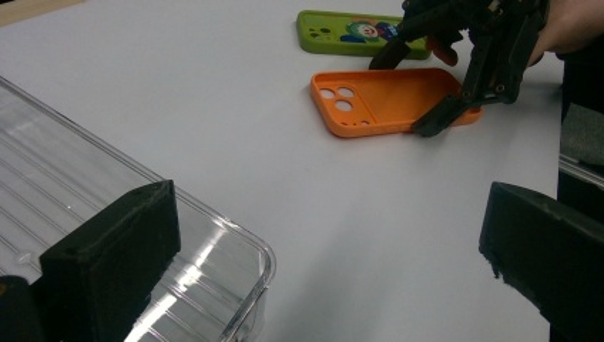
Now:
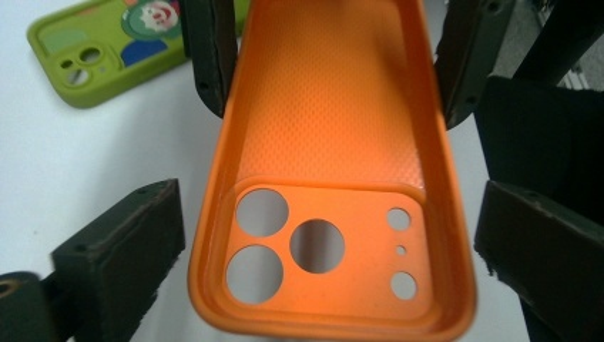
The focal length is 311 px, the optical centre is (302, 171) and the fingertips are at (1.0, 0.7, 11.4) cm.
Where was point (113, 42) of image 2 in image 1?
[339, 30]
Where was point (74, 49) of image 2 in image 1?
[319, 26]
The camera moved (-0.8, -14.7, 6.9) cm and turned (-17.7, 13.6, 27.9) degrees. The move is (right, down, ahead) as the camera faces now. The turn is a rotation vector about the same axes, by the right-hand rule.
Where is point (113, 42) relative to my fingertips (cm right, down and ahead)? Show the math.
Same point in image 1: (339, 30)
Lens distortion: small
Corrected for the turn = (339, 30) rotated by (17.7, -13.6, -27.9) degrees = (151, -94)
Parallax in y = -94 - 42 = -136 px
Pixels from centre = -94 - 171 = -265 px
Depth = (focal length * move down - pixels from centre * move ahead) / parallax = (311 * (-14.7) - (-265) * 6.9) / (-136) = (-4571.7 - (-1828.5)) / (-136) = -2743.2 / (-136) = 20.2 cm
Right of the camera: about -12.5 cm
Down from the camera: about -8.5 cm
Offset = (right, down, depth) - fingertips = (-12.5, -8.5, 20.2) - (1.0, 0.7, 11.4) = (-13.5, -9.2, 8.8) cm
Would the fingertips close on that exact spot? no
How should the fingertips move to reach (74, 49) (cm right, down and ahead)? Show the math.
Same point in image 1: (319, 26)
Lens distortion: small
Corrected for the turn = (319, 26) rotated by (17.7, -13.6, -27.9) degrees = (123, -91)
Parallax in y = -91 - 49 = -140 px
Pixels from centre = -91 - 171 = -262 px
Depth = (focal length * move down - pixels from centre * move ahead) / parallax = (311 * (-14.7) - (-262) * 6.9) / (-140) = (-4571.7 - (-1807.8)) / (-140) = -2763.9 / (-140) = 19.7 cm
Right of the camera: about -14.6 cm
Down from the camera: about -7.9 cm
Offset = (right, down, depth) - fingertips = (-14.6, -7.9, 19.7) - (1.0, 0.7, 11.4) = (-15.6, -8.6, 8.3) cm
Would the fingertips close on that exact spot? no
